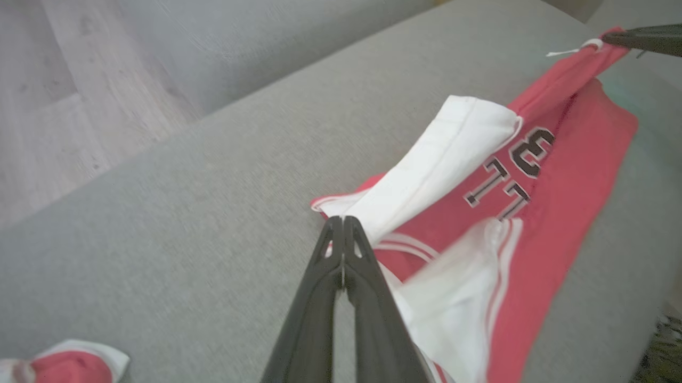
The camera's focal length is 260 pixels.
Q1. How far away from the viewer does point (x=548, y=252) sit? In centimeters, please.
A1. Maybe 23.3 centimeters.

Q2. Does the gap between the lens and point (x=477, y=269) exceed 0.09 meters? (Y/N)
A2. Y

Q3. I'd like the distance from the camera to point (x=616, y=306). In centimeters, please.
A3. Estimated at 23.5 centimeters.

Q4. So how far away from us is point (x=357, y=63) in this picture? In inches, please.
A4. Roughly 13.7 inches from the viewpoint.

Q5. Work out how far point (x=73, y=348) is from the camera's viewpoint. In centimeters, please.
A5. 17.5 centimeters, roughly.

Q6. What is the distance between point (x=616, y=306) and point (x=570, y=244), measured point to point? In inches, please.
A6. Roughly 3.0 inches in a straight line.

